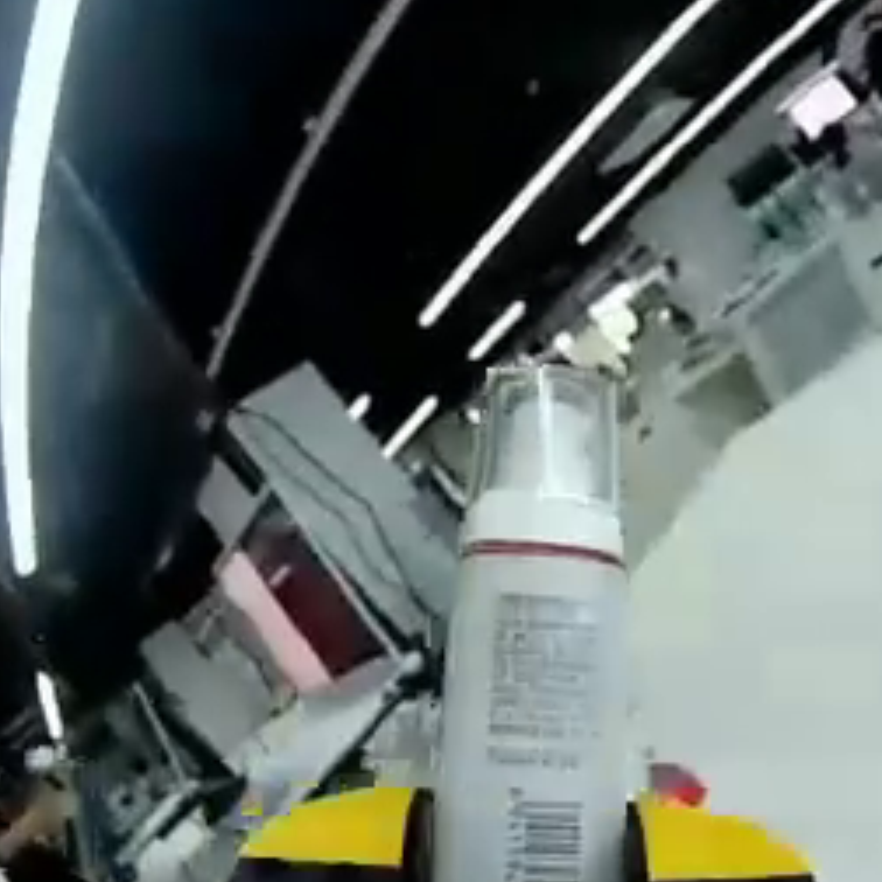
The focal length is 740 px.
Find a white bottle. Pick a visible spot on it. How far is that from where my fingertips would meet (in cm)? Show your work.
Where the fingertips would meet: pixel (590, 758), depth ≈ 12.8 cm
White bottle: pixel (530, 806), depth ≈ 9.7 cm
Ahead = object depth - fingertip depth = 9.7 - 12.8 = -3.1 cm
Right of the fingertips ≈ -1.1 cm
Down from the fingertips ≈ -0.6 cm
Distance = √(ahead² + right² + down²) = √((-3.1)² + (-1.1)² + (-0.6)²) = 3.3 cm
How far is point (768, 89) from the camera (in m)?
5.405
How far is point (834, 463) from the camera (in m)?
0.744
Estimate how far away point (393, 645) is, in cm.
77.0
